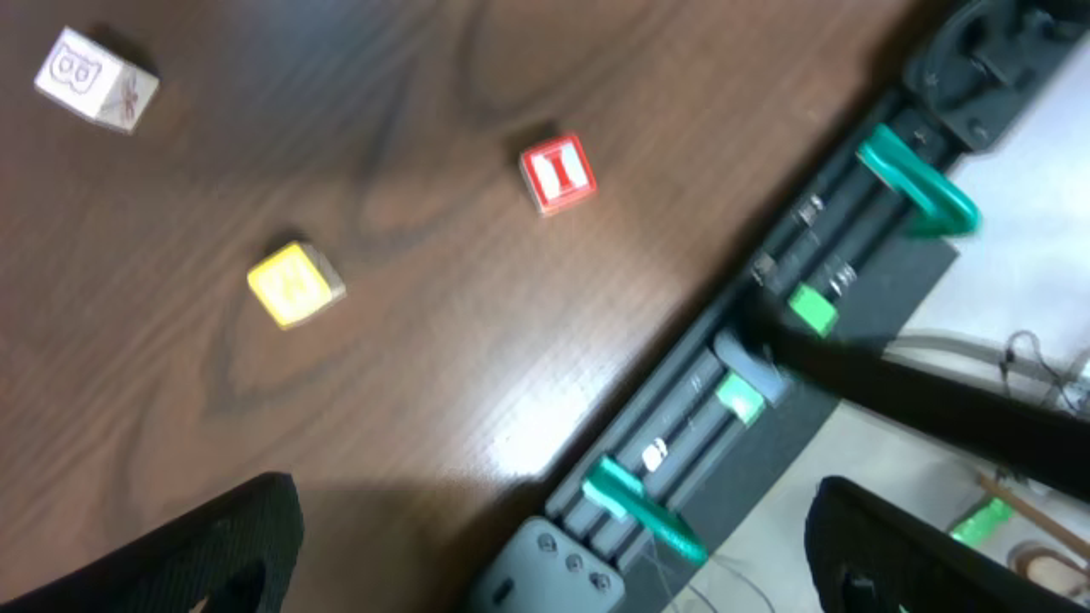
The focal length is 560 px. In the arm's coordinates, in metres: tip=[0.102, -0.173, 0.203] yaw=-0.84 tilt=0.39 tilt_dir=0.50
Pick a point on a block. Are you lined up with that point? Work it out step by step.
Block: pixel (89, 79)
Where the gripper would land: (509, 336)
Error right in the picture ≈ -0.195 m
Error up in the picture ≈ 0.122 m
Picture right, in the arm's axes = (cos(yaw), sin(yaw)) = (cos(-0.84), sin(-0.84)) = (0.667, -0.745)
Picture up, in the arm's axes = (-sin(yaw), cos(yaw)) = (0.745, 0.667)
Move = error right × picture right + error up × picture up = -0.195 × (0.667, -0.745) + 0.122 × (0.745, 0.667) = (-0.039, 0.227) m
Goal = tip + move = (0.102, -0.173) + (-0.039, 0.227) = (0.063, 0.054) m
Length of the move = √((-0.039)² + 0.227²) = 0.230 m
Lined up (within 0.02 m)? 0.230 ≥ 0.02, so no
